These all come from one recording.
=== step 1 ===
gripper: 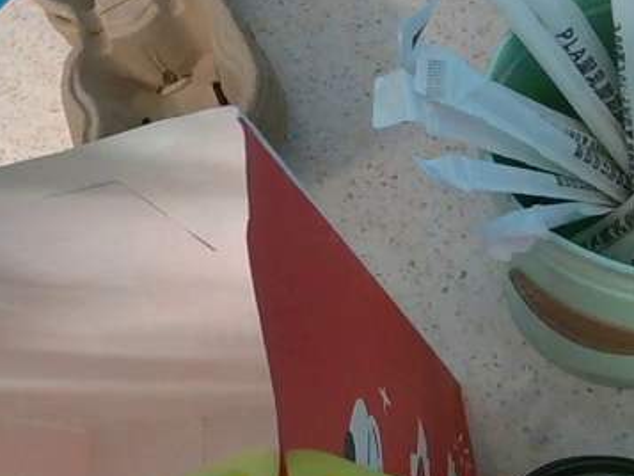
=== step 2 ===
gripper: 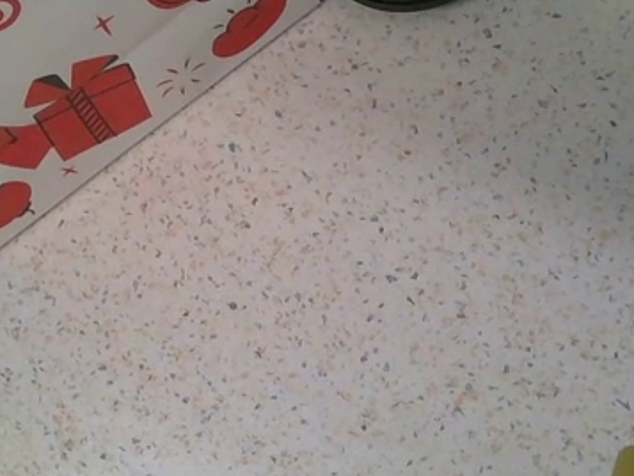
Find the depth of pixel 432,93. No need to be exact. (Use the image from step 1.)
17 cm
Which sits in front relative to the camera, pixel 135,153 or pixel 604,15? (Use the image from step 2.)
pixel 604,15
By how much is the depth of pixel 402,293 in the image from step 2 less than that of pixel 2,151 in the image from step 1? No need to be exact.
20 cm
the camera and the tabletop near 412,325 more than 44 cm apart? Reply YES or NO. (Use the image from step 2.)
NO
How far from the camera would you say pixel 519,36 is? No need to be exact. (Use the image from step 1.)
22 cm
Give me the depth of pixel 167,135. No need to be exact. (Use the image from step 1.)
11 cm
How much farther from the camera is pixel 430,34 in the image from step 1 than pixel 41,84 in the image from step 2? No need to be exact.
15 cm
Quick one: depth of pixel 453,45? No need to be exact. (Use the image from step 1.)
41 cm
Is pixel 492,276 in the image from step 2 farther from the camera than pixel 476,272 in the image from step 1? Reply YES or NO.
NO
